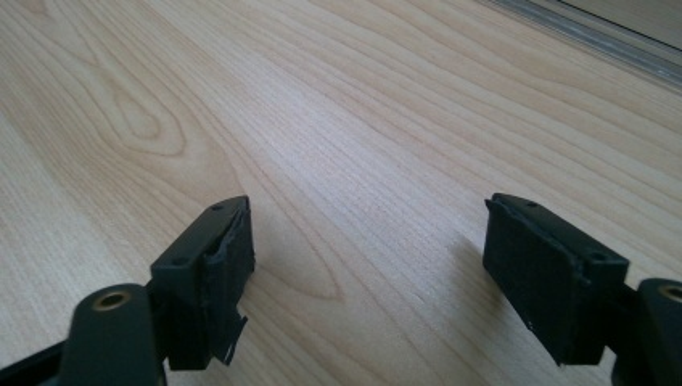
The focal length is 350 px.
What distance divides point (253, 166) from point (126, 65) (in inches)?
3.20

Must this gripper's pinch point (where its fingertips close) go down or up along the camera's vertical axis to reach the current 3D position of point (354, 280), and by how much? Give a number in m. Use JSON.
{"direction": "down", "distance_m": 0.019}

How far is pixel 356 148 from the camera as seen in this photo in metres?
0.127

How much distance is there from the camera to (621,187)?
11.9cm

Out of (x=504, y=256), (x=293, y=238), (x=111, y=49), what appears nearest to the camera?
(x=504, y=256)

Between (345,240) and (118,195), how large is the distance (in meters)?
0.078

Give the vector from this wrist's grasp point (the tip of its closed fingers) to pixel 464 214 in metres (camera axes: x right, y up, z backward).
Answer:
(0.032, -0.001, -0.002)

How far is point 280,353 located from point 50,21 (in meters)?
0.188

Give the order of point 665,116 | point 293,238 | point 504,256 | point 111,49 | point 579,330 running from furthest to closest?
point 111,49
point 665,116
point 293,238
point 504,256
point 579,330

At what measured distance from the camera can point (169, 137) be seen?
0.426 ft

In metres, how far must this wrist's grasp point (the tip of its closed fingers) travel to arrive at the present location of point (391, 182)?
0.015

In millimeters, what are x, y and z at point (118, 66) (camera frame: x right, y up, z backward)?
(-95, 54, -149)

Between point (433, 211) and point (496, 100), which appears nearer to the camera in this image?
point (433, 211)

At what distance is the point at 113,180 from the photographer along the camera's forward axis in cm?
12.0

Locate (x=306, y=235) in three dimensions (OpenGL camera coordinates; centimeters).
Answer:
(-1.1, -1.4, -11.0)

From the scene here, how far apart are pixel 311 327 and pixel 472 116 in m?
0.097

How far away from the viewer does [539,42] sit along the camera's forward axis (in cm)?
15.6

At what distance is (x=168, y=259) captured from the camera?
62mm

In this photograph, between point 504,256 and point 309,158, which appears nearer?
point 504,256

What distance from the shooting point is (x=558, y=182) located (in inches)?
4.74

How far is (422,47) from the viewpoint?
0.155m

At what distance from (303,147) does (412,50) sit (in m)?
0.070

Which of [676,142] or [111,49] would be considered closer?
[676,142]

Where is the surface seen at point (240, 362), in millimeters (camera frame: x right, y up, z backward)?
(-27, -45, -92)

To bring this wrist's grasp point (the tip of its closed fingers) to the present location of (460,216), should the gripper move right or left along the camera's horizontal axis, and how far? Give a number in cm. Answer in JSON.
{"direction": "right", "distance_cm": 3.0}

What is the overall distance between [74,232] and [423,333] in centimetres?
11.2

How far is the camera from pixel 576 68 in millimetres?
148
